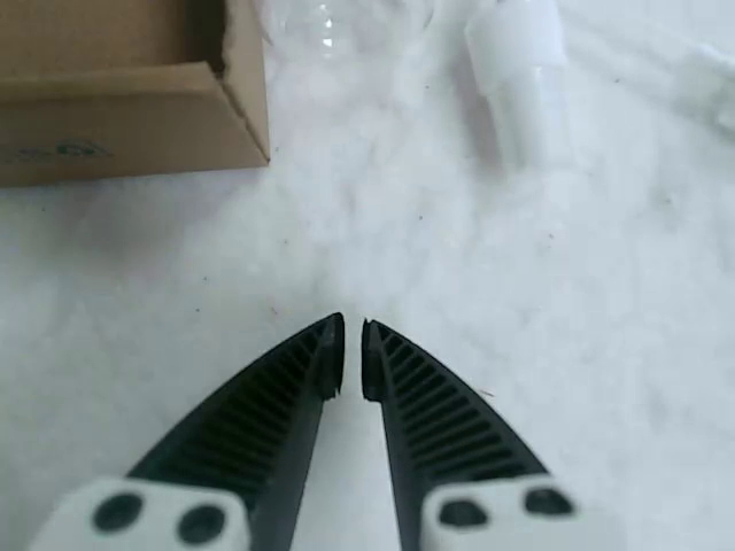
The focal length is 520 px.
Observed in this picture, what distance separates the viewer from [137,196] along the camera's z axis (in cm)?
14.5

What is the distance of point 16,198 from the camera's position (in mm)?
144

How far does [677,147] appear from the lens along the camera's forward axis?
0.493 feet

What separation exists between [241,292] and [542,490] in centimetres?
9.5

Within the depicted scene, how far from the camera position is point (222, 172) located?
14.6 cm

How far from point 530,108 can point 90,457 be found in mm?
148

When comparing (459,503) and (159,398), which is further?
(159,398)

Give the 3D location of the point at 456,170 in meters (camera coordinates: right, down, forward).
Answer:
(0.022, -0.030, 0.148)

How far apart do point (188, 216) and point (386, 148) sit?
59 mm

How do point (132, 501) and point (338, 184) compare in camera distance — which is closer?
point (132, 501)

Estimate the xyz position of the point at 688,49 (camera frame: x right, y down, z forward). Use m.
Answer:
(0.090, -0.066, 0.151)

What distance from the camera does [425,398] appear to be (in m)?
0.105

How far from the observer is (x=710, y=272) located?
14.9cm

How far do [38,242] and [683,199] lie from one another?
18.2cm

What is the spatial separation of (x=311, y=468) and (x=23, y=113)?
4.14 inches

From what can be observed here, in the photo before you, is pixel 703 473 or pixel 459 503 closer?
pixel 459 503

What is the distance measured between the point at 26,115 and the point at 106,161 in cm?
3.1

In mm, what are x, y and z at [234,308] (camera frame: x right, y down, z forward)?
(-41, 9, 144)

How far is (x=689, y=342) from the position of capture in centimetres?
14.7

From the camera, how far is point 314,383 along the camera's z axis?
111mm

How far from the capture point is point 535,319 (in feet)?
0.481
